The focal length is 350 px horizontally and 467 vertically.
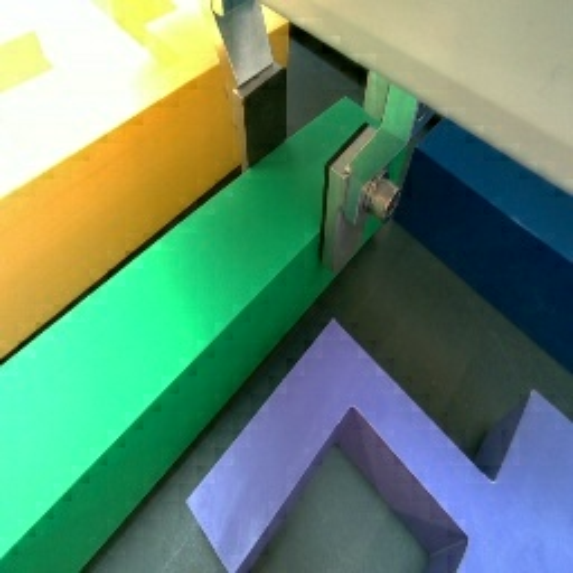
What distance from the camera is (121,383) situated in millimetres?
108

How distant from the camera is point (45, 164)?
0.406ft

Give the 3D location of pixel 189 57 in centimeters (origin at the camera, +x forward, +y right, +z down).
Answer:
(16.0, -4.2, -7.9)

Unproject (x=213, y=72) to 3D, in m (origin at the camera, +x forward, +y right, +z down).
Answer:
(0.159, -0.030, -0.073)

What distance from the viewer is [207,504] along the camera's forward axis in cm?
9.8

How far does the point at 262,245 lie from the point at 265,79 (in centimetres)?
5.3

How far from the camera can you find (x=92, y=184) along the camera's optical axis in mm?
139

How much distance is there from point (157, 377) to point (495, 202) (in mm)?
147

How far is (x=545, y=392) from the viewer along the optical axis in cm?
15.2

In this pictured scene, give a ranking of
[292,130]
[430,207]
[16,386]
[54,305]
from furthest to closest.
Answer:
[292,130], [430,207], [54,305], [16,386]

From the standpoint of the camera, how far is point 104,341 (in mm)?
115

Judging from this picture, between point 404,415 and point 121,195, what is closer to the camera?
point 404,415

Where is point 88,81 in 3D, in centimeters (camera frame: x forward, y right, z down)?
(14.9, -8.3, -6.6)

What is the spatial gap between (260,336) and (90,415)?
6.2 centimetres

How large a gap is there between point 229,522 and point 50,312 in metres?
0.110

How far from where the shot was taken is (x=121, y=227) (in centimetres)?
15.9

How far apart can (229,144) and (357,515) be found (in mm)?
146

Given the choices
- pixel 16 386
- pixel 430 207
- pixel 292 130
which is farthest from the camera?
pixel 292 130

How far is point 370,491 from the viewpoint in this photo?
0.426ft

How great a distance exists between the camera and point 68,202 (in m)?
0.134

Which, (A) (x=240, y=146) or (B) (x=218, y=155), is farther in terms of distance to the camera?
(B) (x=218, y=155)

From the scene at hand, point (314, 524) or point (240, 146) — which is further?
point (240, 146)
